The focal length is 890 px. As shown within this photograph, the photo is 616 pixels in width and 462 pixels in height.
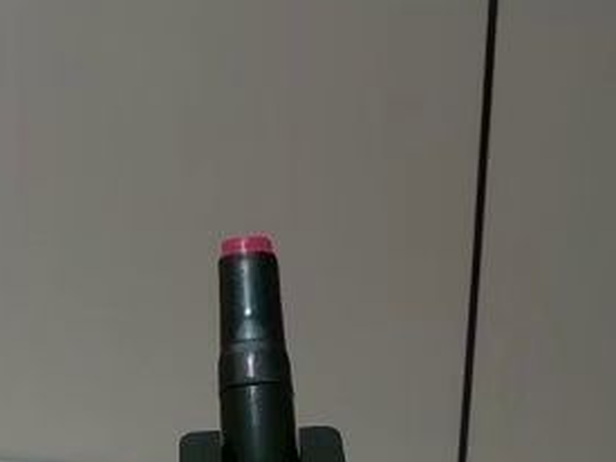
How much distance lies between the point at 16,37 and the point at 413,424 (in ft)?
0.896

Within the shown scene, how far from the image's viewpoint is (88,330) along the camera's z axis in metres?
0.460

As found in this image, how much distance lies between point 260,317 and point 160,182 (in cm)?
26.7

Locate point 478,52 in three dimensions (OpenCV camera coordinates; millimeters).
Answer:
(72, -76, 380)

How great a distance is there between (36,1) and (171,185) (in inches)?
4.17

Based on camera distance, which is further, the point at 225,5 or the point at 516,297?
the point at 516,297

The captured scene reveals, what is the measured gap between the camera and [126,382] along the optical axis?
0.470 metres

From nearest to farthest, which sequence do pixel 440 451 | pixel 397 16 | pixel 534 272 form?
1. pixel 397 16
2. pixel 534 272
3. pixel 440 451

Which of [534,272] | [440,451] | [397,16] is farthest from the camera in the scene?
[440,451]

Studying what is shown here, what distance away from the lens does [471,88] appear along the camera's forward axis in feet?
1.268

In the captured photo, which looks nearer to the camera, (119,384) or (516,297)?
(516,297)

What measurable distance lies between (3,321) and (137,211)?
0.343 feet

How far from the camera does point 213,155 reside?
0.414 meters

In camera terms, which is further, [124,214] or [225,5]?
[124,214]

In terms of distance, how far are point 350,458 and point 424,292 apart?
0.343ft

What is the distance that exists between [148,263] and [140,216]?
0.084ft

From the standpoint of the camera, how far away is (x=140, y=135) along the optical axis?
41.4 cm

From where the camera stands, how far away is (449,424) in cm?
45.4

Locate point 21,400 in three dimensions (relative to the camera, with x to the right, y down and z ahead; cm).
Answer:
(-15.9, 9.4, 48.3)

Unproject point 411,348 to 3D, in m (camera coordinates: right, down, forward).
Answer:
(0.050, 0.057, 0.440)

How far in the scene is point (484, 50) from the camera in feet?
1.245

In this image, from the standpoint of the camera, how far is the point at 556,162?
0.394 m

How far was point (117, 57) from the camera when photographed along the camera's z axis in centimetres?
40.1
